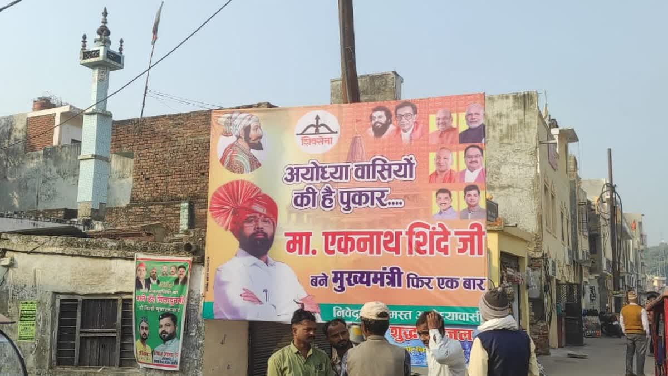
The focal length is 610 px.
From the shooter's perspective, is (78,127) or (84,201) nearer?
(84,201)

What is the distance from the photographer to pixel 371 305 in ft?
13.4

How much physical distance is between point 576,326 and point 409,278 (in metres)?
15.3

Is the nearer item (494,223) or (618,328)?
(494,223)

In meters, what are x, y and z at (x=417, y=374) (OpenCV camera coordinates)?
(0.92, 2.05, 6.70)

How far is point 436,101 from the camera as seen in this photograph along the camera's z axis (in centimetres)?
707

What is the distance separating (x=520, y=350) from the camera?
12.6ft

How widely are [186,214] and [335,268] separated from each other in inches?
411

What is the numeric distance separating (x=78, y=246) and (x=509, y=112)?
13.6 metres

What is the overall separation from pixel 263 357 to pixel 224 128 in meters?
3.83

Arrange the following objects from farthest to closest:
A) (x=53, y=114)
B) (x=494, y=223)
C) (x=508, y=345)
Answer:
(x=53, y=114)
(x=494, y=223)
(x=508, y=345)

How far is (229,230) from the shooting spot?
773 centimetres

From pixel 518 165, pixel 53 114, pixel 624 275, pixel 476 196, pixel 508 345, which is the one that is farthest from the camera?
pixel 624 275

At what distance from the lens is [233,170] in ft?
25.5

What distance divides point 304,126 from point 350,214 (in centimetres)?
124

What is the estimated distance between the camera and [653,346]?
32.9 feet

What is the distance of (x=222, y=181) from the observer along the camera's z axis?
7.80 m

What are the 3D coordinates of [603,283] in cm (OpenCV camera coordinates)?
(1777, 631, 4006)

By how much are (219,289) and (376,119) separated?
2910 millimetres

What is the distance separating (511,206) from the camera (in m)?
18.2

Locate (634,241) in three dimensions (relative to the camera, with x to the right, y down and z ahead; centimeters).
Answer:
(3210, 571, 6500)

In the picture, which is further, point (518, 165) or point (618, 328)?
point (618, 328)

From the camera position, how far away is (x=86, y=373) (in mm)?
9055
